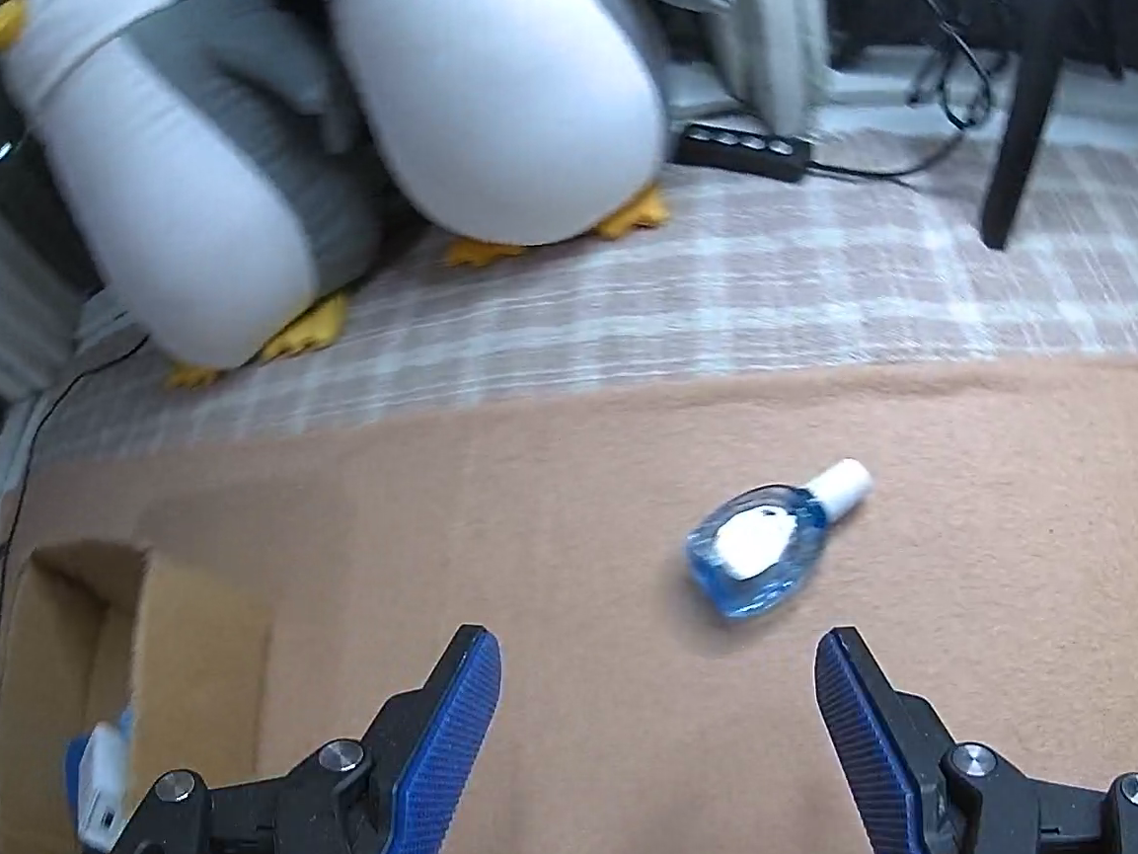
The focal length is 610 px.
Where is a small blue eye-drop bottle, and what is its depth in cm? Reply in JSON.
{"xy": [759, 543], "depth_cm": 16.2}
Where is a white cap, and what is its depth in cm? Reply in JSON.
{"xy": [841, 485], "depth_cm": 17.0}
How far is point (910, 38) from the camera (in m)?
0.243
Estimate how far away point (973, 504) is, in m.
0.168
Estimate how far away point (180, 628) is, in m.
0.153
